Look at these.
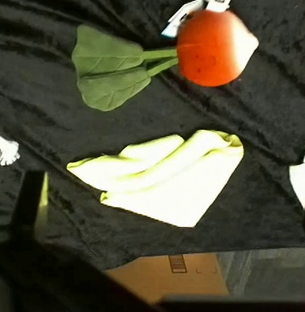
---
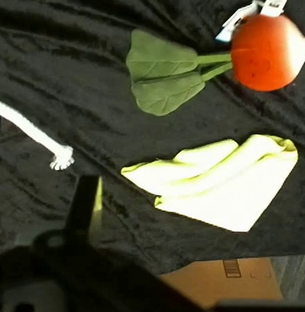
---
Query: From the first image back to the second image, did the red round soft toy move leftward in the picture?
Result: no
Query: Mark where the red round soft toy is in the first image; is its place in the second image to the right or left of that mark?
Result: right
